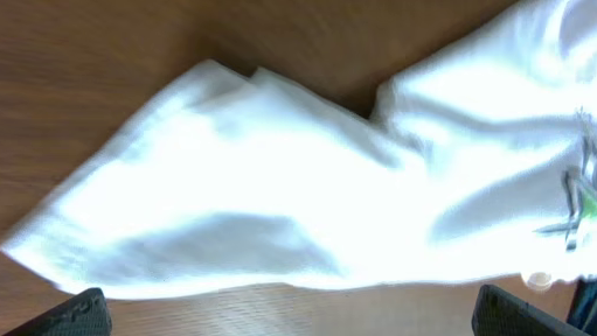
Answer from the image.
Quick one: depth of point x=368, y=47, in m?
0.207
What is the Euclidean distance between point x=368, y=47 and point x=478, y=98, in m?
0.096
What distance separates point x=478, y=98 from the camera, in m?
0.253
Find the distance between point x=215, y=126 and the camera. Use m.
0.164
